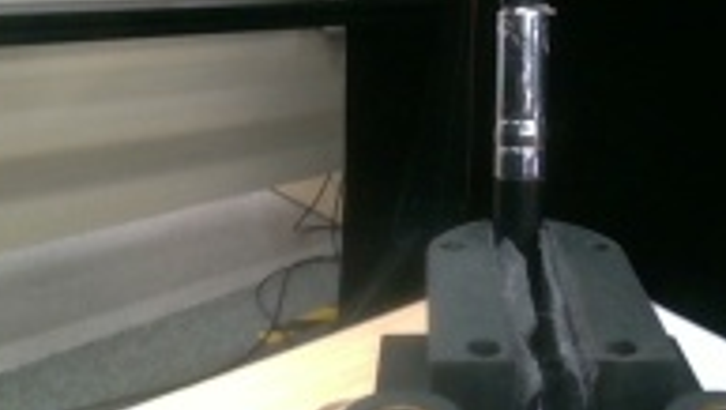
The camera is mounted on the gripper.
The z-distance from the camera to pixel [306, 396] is 0.48 meters.
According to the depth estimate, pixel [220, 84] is 1.66 meters from the camera.
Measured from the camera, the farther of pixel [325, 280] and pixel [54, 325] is pixel [325, 280].
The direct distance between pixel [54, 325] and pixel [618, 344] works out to 1.74 meters.
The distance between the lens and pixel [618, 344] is 0.08 meters.
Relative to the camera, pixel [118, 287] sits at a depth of 1.80 meters.
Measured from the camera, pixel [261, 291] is 1.95 meters away.
